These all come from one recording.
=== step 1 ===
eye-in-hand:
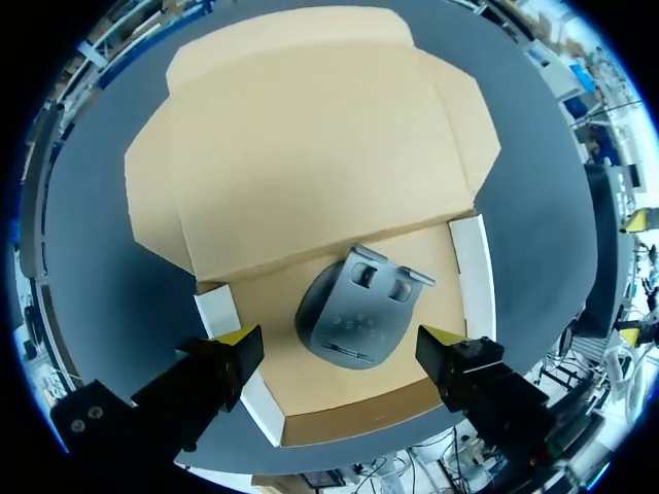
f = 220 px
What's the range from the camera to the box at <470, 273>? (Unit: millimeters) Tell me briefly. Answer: Its depth is about 162 mm.
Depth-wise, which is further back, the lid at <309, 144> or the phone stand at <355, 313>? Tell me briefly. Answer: It's the phone stand.
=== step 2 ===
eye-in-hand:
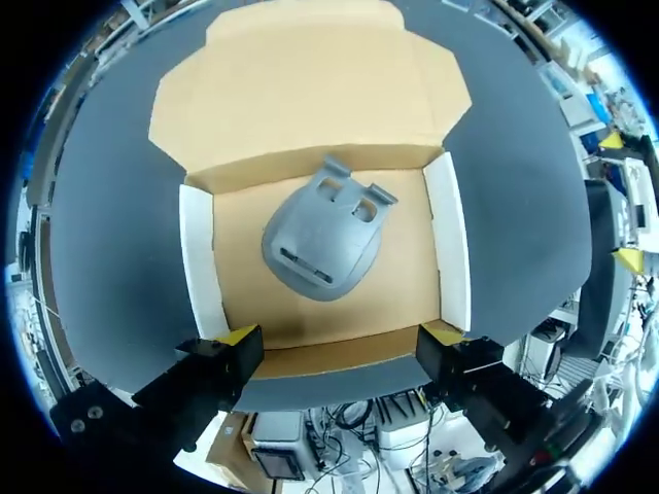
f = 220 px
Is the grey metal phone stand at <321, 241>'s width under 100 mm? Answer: yep
